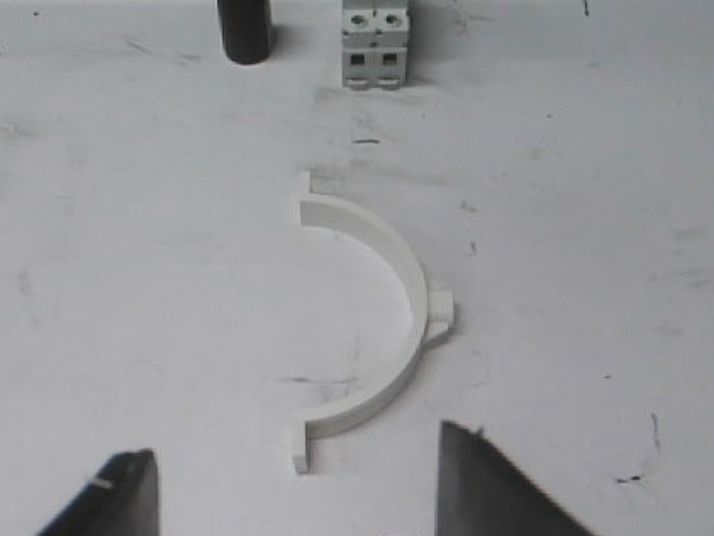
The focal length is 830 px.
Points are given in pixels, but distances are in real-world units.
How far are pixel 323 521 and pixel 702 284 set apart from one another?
210 millimetres

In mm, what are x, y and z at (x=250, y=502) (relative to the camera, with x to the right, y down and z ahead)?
(-45, 99, 348)

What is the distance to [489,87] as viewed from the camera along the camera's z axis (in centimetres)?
47.9

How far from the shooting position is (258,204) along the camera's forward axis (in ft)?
1.427

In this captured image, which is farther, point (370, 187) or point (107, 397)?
point (370, 187)

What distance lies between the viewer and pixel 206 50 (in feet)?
1.627

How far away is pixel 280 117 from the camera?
1.533 ft

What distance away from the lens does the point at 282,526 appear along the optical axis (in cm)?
34.3

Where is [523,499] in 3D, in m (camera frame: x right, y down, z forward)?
(0.018, 0.026, 0.095)

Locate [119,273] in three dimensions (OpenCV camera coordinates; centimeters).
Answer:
(-11.9, 0.3, 41.0)

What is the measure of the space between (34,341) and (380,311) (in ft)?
0.546

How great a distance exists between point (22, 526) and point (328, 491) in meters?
0.129

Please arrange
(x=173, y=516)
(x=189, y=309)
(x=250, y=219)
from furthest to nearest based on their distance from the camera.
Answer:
(x=250, y=219) > (x=189, y=309) > (x=173, y=516)

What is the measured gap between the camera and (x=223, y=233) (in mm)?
425

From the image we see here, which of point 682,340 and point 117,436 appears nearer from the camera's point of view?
point 117,436

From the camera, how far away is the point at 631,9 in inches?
20.13

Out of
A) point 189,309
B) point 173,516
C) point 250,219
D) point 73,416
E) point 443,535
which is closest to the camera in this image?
point 443,535

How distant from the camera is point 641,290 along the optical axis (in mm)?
406

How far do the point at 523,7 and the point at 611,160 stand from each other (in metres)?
0.123

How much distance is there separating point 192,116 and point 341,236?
0.118 m

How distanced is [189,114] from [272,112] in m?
0.047

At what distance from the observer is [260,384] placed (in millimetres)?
379

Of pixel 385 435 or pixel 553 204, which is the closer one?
pixel 385 435
